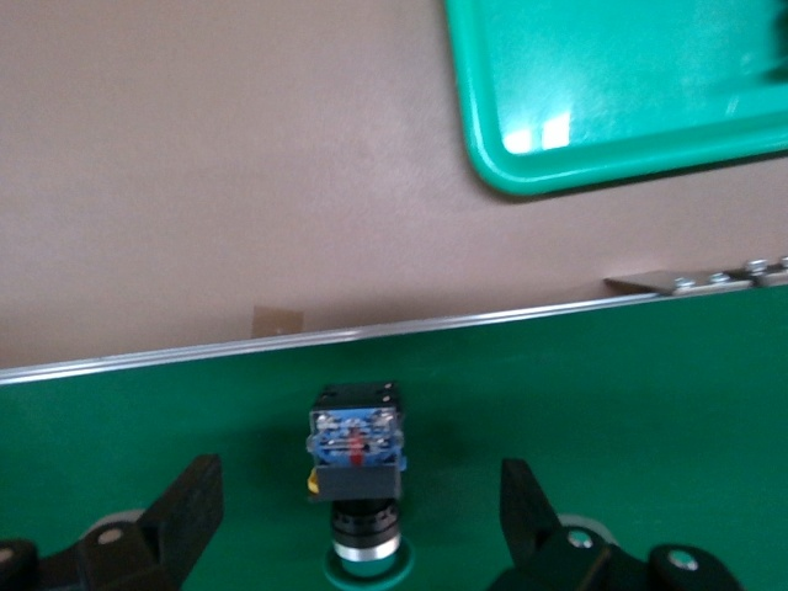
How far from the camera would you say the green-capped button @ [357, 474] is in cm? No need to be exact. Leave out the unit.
17

